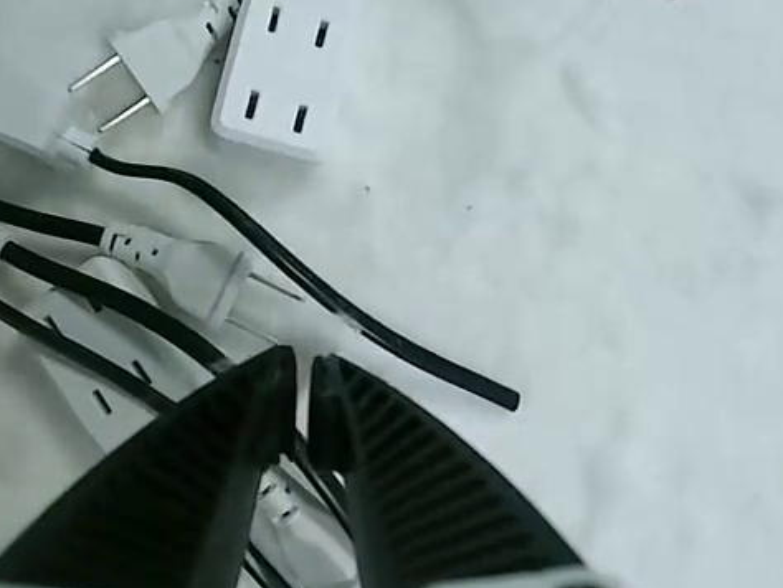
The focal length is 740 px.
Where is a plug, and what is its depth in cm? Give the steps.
Position in the image: (276, 103)
Edges: (233, 33), (341, 59)
Size in the image = sqrt((341 - 233)^2 + (59 - 33)^2) = 111 px
Real size: about 2.6 cm
Distance = focal length * real size / size in the image = 740 * 2.6 / 111 = 17.3 cm
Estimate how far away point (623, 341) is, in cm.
18.5
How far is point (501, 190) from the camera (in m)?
0.191
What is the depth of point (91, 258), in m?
0.185
